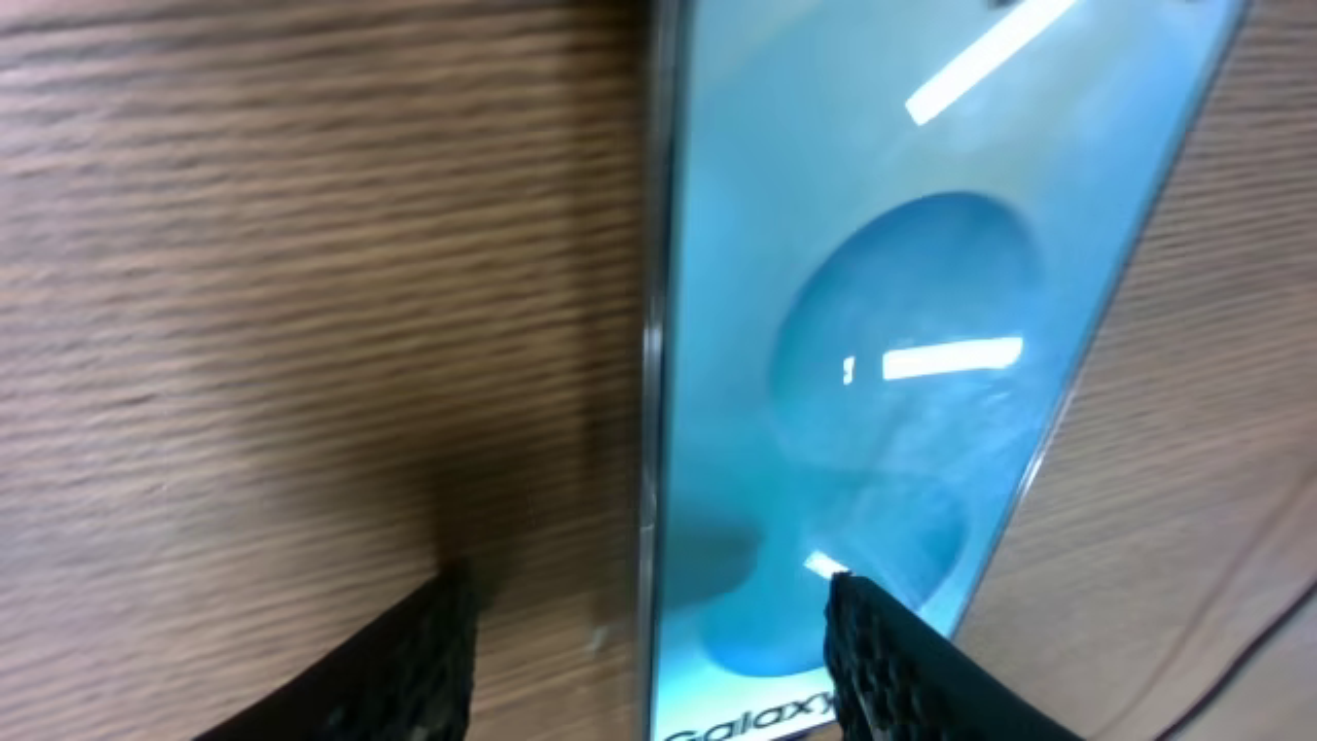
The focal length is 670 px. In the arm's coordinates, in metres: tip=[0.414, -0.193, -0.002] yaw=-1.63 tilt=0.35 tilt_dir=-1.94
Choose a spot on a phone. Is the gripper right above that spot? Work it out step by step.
Phone: at (916, 151)
Where the gripper would land: (635, 565)
Error right in the image ≈ 0.030 m
Error up in the image ≈ 0.062 m
Image right, in the arm's axes = (cos(yaw), sin(yaw)) = (cos(-1.63), sin(-1.63)) = (-0.059, -0.998)
Image up, in the arm's axes = (-sin(yaw), cos(yaw)) = (0.998, -0.059)
Move = error right * image right + error up * image up = 0.030 * (-0.059, -0.998) + 0.062 * (0.998, -0.059) = (0.060, -0.034) m
New position = tip + move = (0.414, -0.193) + (0.060, -0.034) = (0.474, -0.227) m
Distance to move = sqrt(0.060^2 + (-0.034)^2) = 0.069 m
Lined up (within 0.02 m)? 0.069 >= 0.02, so no
